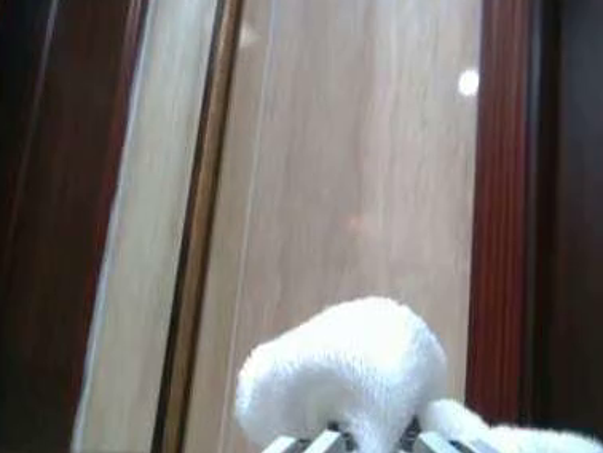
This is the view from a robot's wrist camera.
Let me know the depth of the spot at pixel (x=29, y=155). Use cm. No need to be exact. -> 153 cm
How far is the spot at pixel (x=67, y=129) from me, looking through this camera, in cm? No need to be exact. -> 145 cm
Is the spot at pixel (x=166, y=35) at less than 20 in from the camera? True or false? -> false
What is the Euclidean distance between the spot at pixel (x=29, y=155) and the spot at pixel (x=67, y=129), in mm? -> 171 mm
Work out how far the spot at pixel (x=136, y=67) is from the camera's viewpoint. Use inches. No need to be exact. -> 44 in
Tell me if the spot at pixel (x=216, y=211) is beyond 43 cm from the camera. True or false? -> true
